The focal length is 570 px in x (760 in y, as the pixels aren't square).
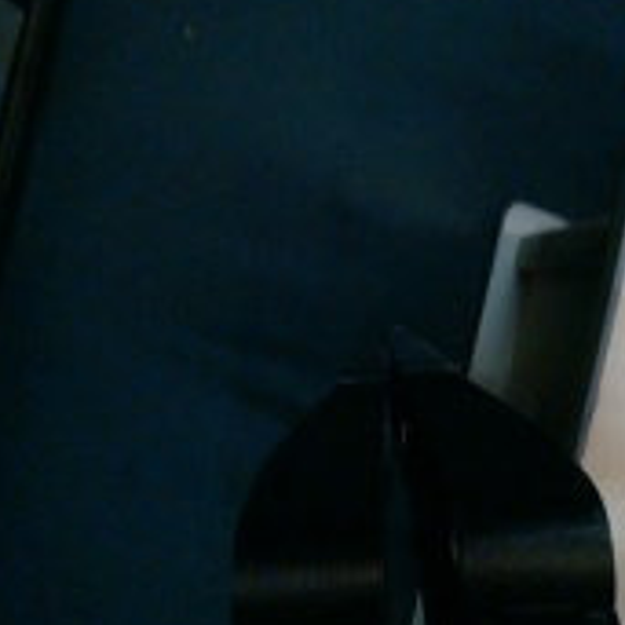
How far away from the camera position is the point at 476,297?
0.241 m

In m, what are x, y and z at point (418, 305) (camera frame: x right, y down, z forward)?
(0.045, -0.002, 0.241)

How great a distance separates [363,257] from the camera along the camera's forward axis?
9.46 inches

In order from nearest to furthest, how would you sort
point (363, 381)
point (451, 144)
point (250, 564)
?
point (250, 564), point (363, 381), point (451, 144)

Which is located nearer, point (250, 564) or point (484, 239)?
point (250, 564)

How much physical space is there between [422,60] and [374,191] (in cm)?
4.7

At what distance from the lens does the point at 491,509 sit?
7.4 cm

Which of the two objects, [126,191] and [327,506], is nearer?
[327,506]

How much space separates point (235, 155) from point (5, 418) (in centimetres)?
12.5

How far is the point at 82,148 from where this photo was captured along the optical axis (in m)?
0.242

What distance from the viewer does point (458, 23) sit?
0.235 metres

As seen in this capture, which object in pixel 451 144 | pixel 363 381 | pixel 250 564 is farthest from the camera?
pixel 451 144

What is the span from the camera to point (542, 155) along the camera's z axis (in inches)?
9.34

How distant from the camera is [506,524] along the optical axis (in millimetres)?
72

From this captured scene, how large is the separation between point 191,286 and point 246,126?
5.5cm

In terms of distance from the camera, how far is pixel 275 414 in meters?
0.244

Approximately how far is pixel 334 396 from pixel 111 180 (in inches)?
6.59

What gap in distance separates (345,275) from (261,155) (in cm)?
5.1

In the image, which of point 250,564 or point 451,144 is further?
point 451,144

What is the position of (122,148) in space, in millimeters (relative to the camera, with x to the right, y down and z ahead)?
(-78, -51, 241)

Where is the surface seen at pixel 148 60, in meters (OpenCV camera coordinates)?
(-0.068, -0.078, 0.239)

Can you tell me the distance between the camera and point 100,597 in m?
0.250

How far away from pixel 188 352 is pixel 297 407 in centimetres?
4.9
